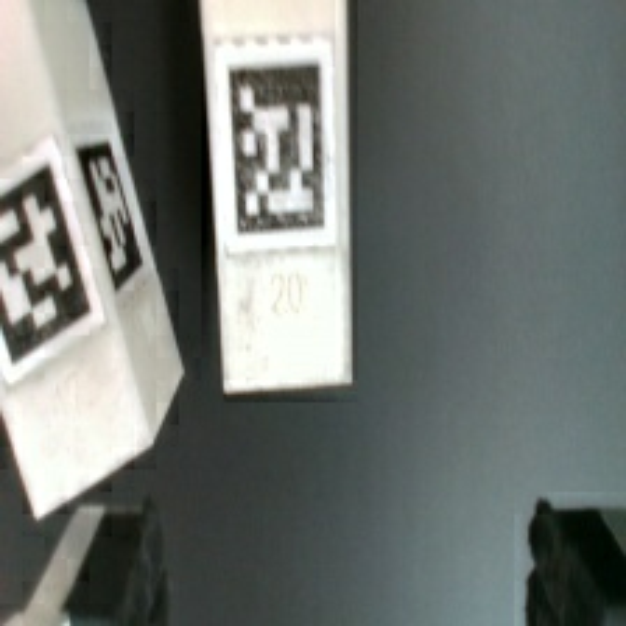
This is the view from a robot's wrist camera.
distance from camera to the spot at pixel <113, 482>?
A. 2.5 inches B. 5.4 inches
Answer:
B
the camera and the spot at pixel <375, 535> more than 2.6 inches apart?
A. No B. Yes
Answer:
B
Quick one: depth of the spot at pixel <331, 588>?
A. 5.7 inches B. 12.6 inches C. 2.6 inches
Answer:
A
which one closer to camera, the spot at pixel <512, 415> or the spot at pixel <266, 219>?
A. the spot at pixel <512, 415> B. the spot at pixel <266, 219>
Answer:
B
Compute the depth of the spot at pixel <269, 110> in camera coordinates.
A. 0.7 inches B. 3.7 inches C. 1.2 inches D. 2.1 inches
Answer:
B
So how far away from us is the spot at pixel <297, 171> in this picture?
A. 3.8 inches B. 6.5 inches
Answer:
A
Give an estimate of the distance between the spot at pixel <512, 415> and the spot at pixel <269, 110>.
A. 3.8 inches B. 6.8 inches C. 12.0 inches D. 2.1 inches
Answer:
A
